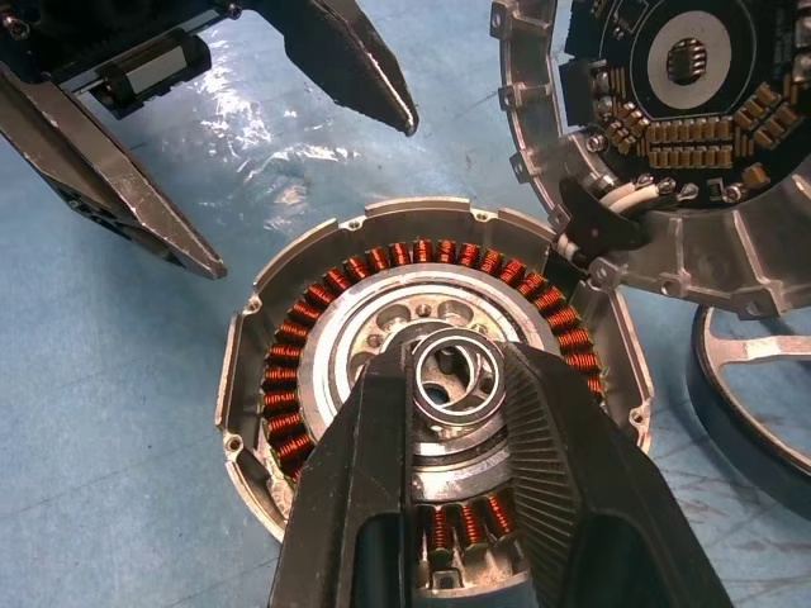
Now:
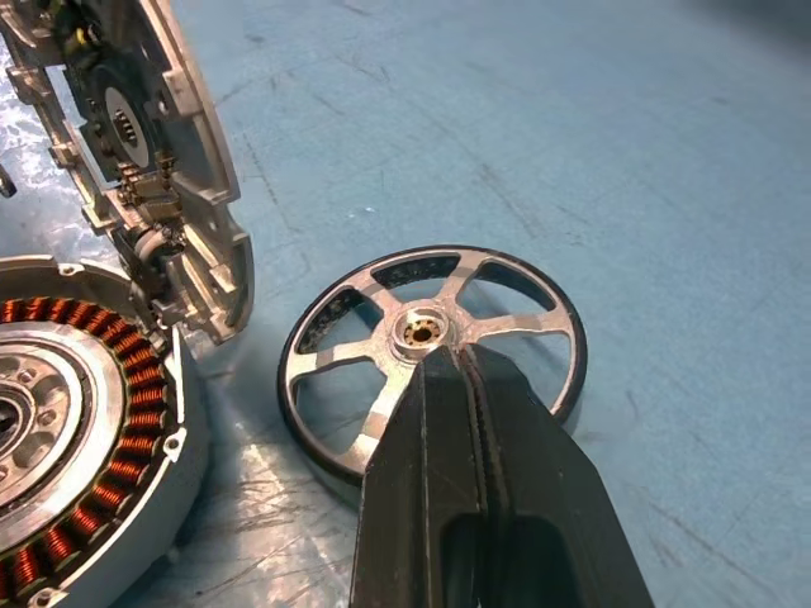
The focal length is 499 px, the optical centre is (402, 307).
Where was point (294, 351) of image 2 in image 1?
[711, 335]
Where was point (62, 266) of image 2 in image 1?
[474, 211]
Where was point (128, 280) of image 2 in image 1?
[553, 233]
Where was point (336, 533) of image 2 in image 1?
[759, 549]
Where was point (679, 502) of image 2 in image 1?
out of view
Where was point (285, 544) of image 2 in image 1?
hidden
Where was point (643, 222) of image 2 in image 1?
out of view
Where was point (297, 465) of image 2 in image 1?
[697, 459]
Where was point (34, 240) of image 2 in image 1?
[391, 182]
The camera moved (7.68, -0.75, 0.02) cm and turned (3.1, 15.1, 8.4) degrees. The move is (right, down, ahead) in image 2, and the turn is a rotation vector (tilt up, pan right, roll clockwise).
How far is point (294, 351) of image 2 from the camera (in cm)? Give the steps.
Same point in image 1: (711, 335)
Lens distortion: small
Corrected for the turn = (711, 335) rotated by (-3.1, -15.1, -8.4) degrees = (555, 326)
Disparity in x = 555 - 294 = 261 px
Pixels from centre = 555 - 402 = 153 px
Depth = (focal length * move right - pixels from centre * move ahead) / disparity = (499 * 7.68 - 153 * 0.02) / 261 = (3832.32 - 3.06) / 261 = 3829.26 / 261 = 14.7 cm
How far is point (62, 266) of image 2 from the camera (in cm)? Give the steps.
Same point in image 1: (474, 211)
Lens distortion: small
Corrected for the turn = (474, 211) rotated by (-3.1, -15.1, -8.4) degrees = (329, 239)
Disparity in x = 329 - 62 = 267 px
Pixels from centre = 329 - 402 = -73 px
Depth = (focal length * move right - pixels from centre * move ahead) / disparity = (499 * 7.68 - (-73) * 0.02) / 267 = (3832.32 - (-1.46)) / 267 = 3833.78 / 267 = 14.4 cm
